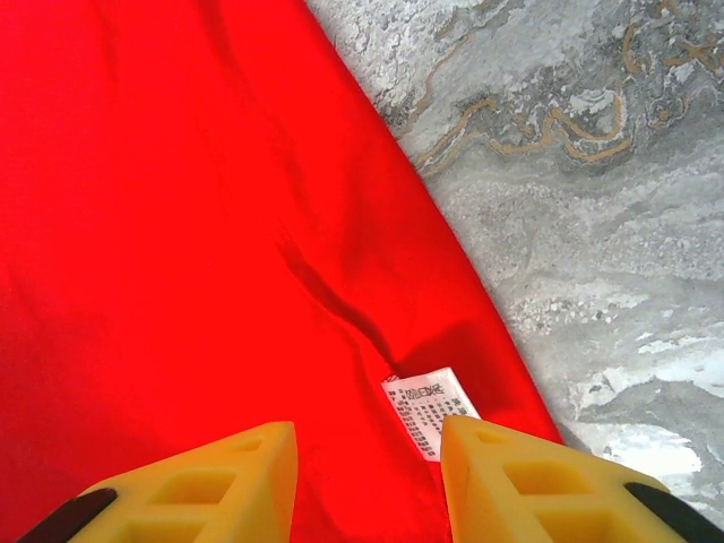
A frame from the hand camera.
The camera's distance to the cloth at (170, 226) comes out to 177 millimeters.
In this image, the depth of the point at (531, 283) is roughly 138 millimeters.
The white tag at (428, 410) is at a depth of 140 millimeters.
